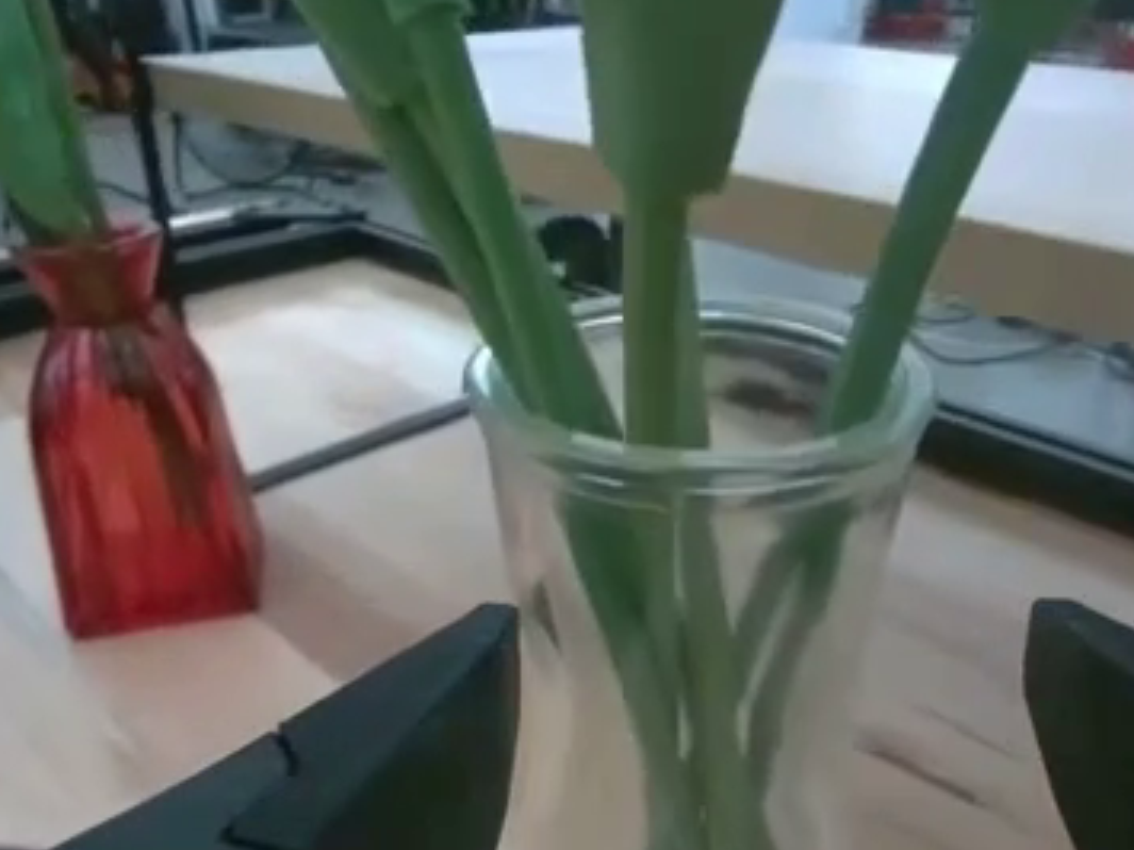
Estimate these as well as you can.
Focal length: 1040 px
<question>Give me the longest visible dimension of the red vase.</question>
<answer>approximately 10.9cm</answer>
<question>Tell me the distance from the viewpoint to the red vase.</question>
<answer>approximately 29.1cm</answer>
